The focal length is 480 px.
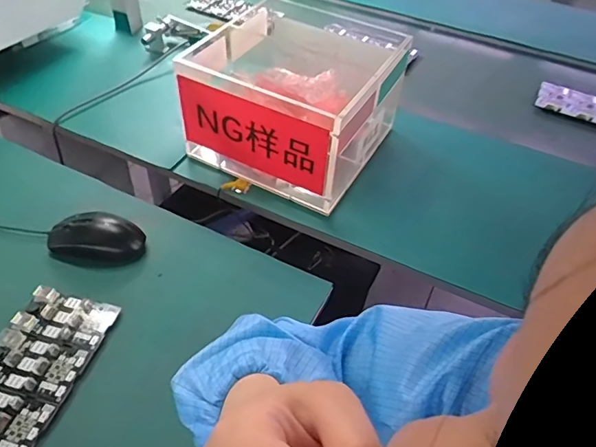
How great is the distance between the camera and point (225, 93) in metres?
0.628

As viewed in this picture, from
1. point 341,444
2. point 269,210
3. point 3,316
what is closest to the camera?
point 341,444

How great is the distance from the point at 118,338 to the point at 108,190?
0.240 m

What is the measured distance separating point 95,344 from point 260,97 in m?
0.343

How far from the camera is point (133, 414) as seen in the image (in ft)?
1.466

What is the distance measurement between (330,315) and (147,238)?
0.503 metres

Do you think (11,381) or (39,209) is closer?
(11,381)

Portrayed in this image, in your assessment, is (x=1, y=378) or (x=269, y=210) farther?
(x=269, y=210)

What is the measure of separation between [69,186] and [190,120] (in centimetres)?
19.0

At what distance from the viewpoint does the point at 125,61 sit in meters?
0.928

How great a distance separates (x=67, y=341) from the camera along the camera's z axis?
1.617 ft

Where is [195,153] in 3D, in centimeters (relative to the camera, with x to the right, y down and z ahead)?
(-15.9, -11.0, 74.8)

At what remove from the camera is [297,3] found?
121.9cm

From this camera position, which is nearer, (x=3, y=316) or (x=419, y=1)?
(x=3, y=316)

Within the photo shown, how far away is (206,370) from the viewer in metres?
0.297

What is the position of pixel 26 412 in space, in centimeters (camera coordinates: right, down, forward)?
(-24.9, 17.3, 44.0)

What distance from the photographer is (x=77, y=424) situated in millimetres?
437

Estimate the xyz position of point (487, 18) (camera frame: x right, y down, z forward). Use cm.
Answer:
(43.2, -46.7, 109.4)

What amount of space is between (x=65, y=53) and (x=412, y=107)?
0.680 metres

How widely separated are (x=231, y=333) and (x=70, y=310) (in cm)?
27.0

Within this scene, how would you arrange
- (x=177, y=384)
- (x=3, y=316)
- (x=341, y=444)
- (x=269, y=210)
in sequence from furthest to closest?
1. (x=269, y=210)
2. (x=3, y=316)
3. (x=177, y=384)
4. (x=341, y=444)

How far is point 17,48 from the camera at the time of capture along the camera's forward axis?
92.7 cm

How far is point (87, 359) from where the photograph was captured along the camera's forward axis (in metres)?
0.483
